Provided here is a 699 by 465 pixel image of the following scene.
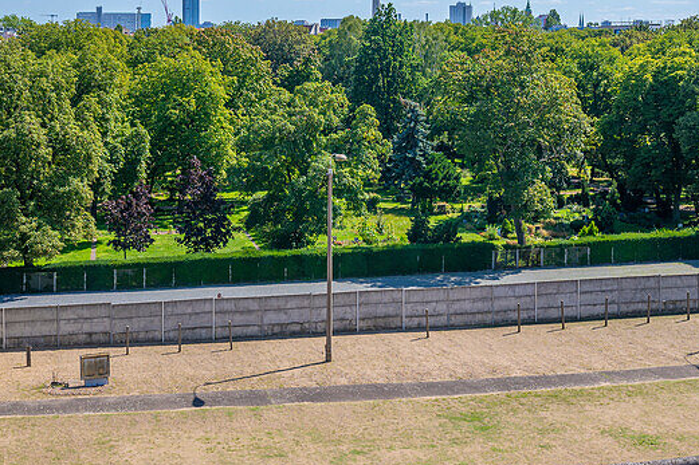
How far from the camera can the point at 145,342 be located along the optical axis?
131ft

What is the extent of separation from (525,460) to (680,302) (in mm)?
19970

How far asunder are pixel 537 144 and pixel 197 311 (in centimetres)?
2418

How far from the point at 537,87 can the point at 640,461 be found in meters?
35.1

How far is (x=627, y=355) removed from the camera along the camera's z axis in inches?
1519

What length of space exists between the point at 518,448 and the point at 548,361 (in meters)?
9.73

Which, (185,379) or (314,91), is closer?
(185,379)

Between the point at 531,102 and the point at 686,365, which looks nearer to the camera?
the point at 686,365

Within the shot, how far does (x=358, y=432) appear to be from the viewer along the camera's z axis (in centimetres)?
3023

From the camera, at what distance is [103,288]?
5180cm

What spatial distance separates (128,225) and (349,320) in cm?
2015

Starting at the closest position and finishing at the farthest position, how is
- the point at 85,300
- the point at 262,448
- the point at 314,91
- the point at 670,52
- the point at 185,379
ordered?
the point at 262,448, the point at 185,379, the point at 85,300, the point at 314,91, the point at 670,52

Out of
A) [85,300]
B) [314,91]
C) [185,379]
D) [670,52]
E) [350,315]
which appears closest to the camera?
[185,379]

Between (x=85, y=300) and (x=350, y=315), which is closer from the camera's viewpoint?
(x=350, y=315)

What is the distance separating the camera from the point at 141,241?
58.3 metres

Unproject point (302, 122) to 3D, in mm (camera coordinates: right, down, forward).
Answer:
(-2422, -5703, 56915)

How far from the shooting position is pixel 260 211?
59145mm

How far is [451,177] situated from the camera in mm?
76100

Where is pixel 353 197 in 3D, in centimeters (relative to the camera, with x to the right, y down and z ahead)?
(23, -187, 5882)

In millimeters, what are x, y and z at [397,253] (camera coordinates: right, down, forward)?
(2476, 1102, 55627)

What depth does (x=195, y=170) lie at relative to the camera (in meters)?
64.7

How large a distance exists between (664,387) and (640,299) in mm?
10872

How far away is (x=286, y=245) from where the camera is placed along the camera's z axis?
56.9m
